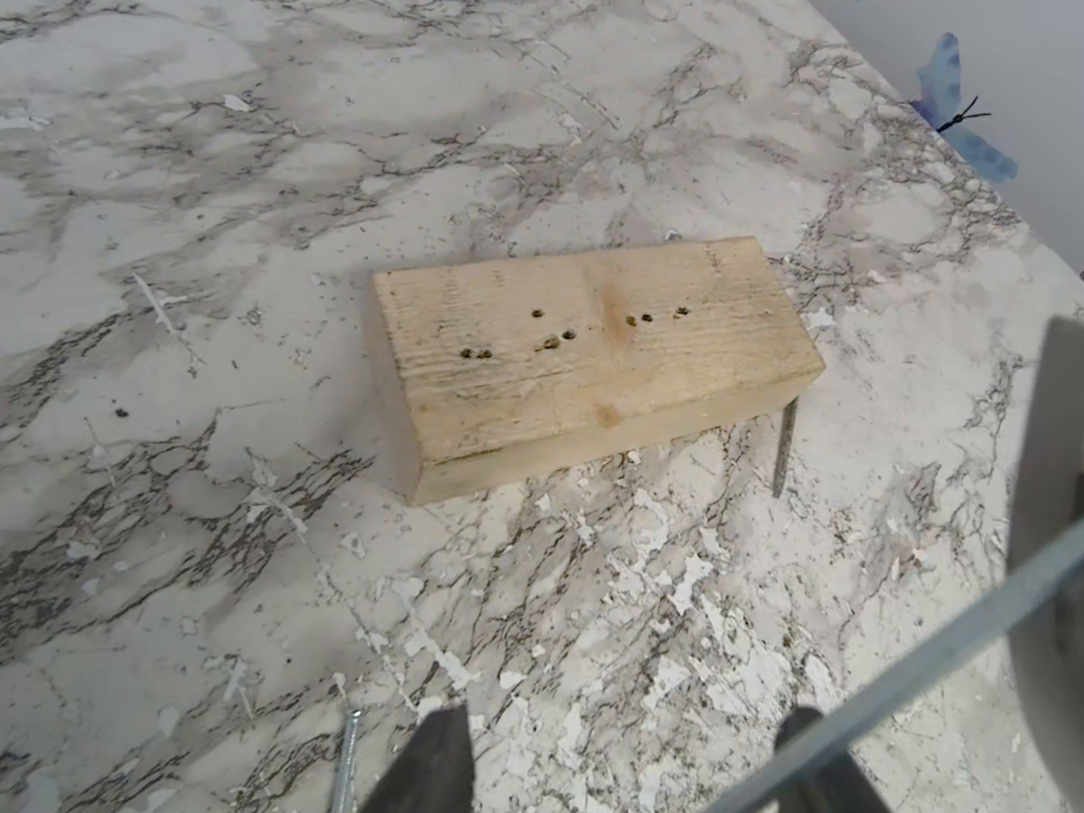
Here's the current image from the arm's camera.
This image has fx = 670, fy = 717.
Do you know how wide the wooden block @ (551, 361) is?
8.4 cm.

